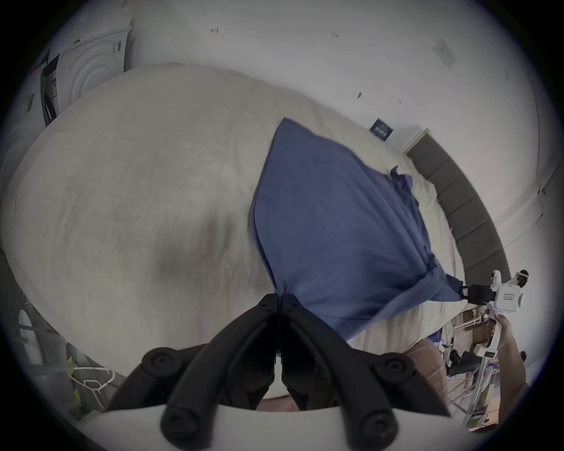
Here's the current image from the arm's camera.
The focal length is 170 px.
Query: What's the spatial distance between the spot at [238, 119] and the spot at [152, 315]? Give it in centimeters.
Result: roughly 41.1 centimeters
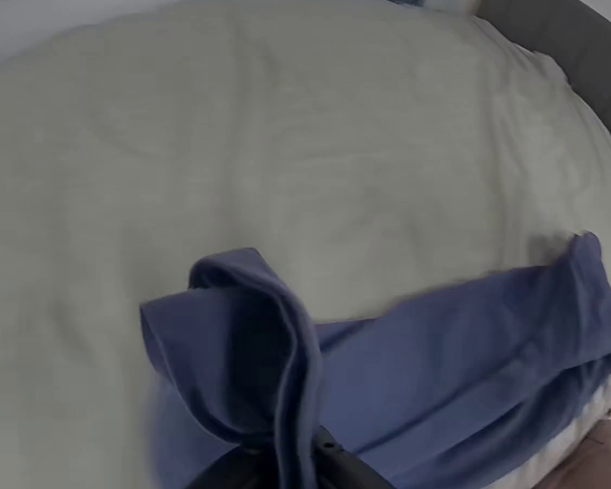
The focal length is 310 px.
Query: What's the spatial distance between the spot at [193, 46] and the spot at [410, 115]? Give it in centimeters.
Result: roughly 33.3 centimeters
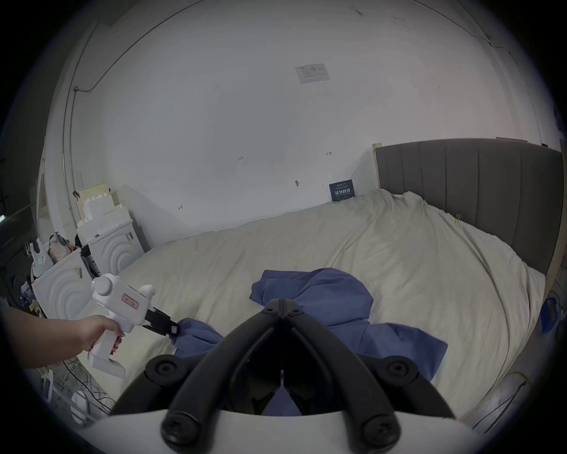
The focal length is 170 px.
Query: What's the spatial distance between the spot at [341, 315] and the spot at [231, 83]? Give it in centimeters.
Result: roughly 145.3 centimeters
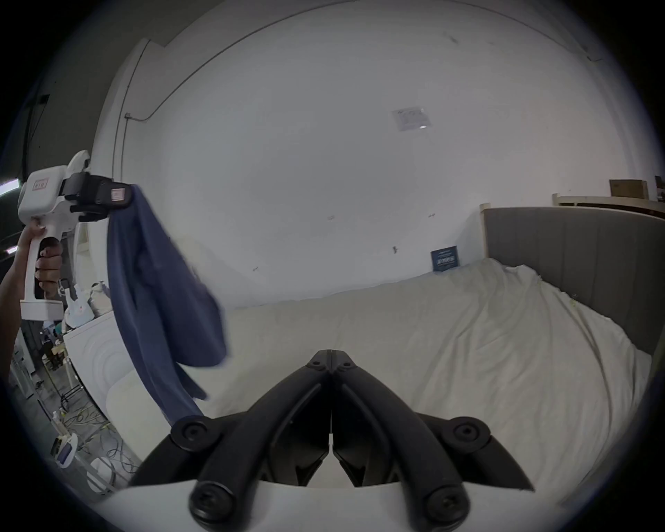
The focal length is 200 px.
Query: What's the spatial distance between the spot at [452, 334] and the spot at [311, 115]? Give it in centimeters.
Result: roughly 141.3 centimeters
